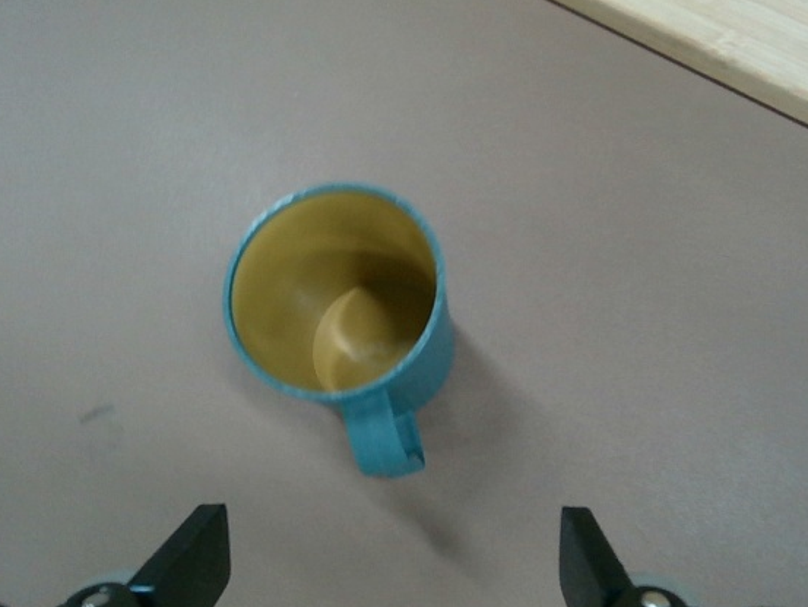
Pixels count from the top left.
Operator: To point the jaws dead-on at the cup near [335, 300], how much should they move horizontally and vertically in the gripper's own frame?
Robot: Go 0.040 m left and 0.063 m up.
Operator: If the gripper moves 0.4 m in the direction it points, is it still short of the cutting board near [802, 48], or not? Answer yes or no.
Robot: no
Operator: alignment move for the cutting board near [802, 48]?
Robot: Needs 0.212 m right and 0.199 m up to point at the cutting board near [802, 48].
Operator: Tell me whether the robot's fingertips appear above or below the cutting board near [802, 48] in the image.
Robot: The robot's fingertips appear below the cutting board near [802, 48] in the image.
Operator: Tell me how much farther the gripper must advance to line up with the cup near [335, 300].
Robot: Looks like 0.143 m.
